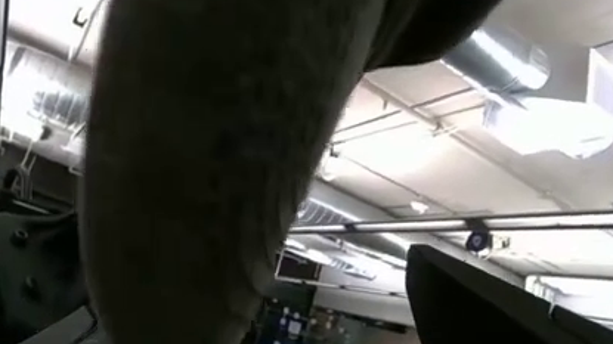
> What's the depth to the point at x=567, y=62? [feet] No need to be exact.
8 ft.
> What depth would a depth sensor at the camera report for the point at x=68, y=89? [feet] No need to be exact.
13 ft.
> how far is the point at x=533, y=56 from the point at x=433, y=140 in real life
[feet] No need to be exact.
5 ft.
> what is distance of the point at x=393, y=98 to the camera
[feet] No need to be exact.
12 ft.
> Answer this for the image: the point at x=556, y=80 closer to the camera than the point at x=71, y=53? (Y/N)
Y.
> How much distance lies between the point at x=71, y=53 and the point at x=556, y=80, point to point? [feet] No need to be exact.
12 ft.
